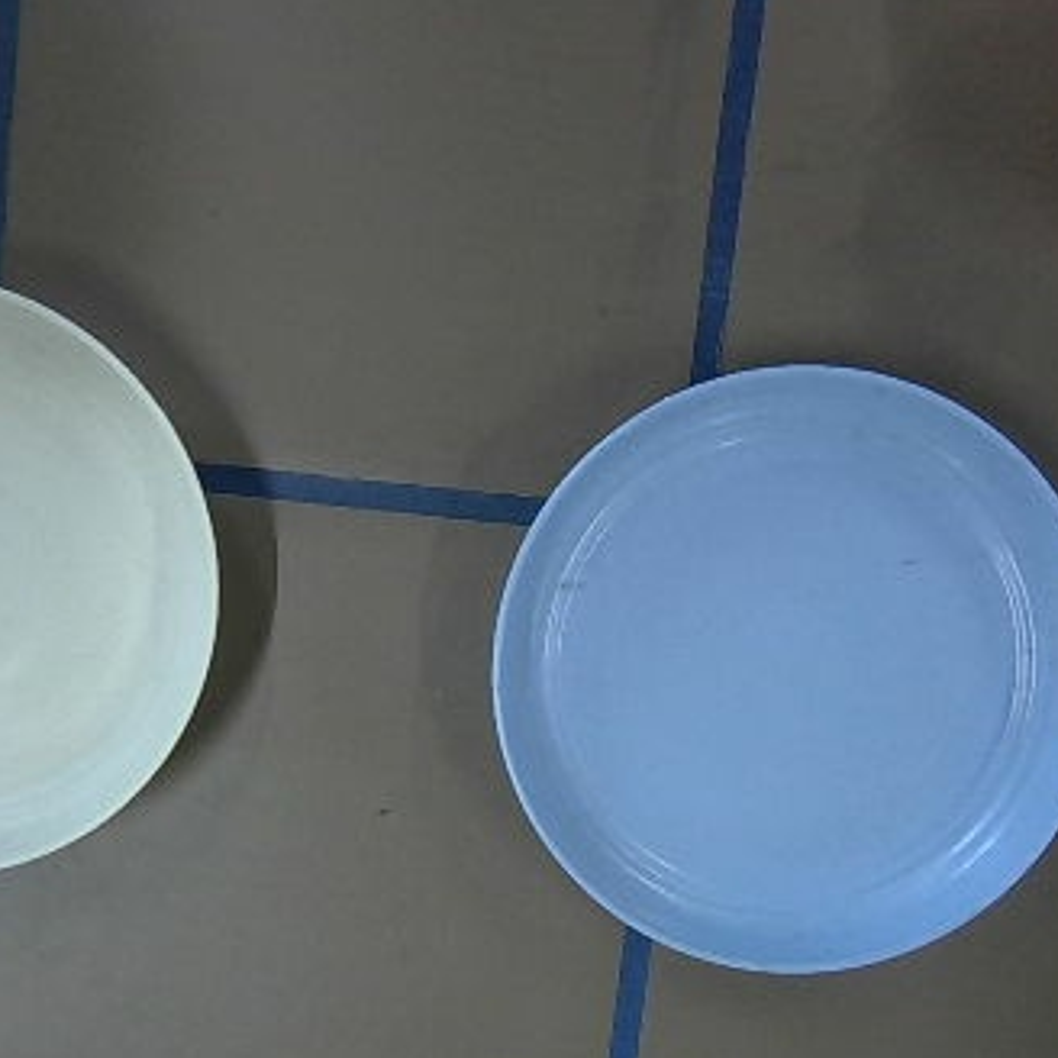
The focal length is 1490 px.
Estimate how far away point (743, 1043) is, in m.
0.532
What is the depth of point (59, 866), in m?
0.532
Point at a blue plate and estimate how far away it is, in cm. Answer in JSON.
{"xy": [801, 653], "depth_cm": 51.1}
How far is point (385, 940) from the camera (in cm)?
53.2
